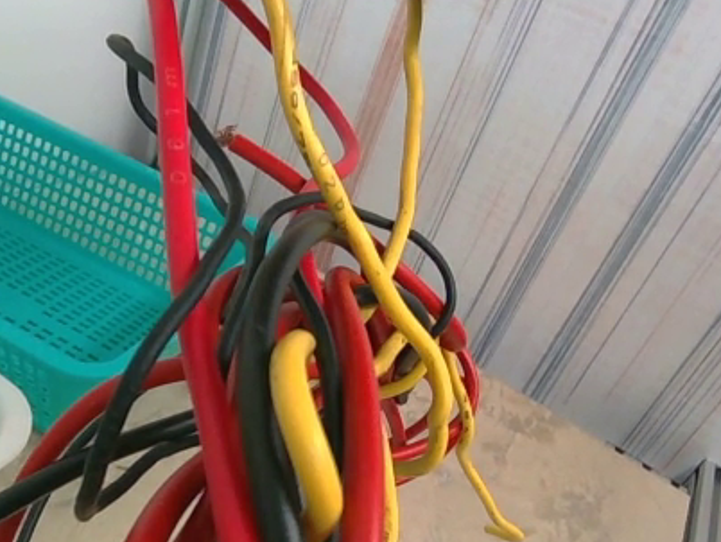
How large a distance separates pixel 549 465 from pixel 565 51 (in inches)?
15.17

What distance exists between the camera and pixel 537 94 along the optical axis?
0.705 m

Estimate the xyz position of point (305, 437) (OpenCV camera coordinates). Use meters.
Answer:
(-0.005, 0.016, 0.067)

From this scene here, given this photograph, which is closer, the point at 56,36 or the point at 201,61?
the point at 56,36

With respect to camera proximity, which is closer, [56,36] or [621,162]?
[621,162]

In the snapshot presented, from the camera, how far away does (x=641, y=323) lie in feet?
2.369

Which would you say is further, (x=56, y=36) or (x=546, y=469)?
(x=56, y=36)

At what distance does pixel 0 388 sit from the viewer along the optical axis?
1.157 ft

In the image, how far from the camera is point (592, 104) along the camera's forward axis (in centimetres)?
68.6

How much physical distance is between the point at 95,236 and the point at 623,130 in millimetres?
503

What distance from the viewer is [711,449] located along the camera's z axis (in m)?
0.726

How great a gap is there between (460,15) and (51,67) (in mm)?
447

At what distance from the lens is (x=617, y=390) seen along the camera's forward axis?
75.1 centimetres

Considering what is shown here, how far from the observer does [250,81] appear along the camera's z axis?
0.842 metres

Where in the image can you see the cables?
[278,390]

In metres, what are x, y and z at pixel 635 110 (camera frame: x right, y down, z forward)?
(0.252, -0.146, 0.670)

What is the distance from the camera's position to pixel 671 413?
2.405 feet

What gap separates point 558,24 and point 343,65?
23.0cm
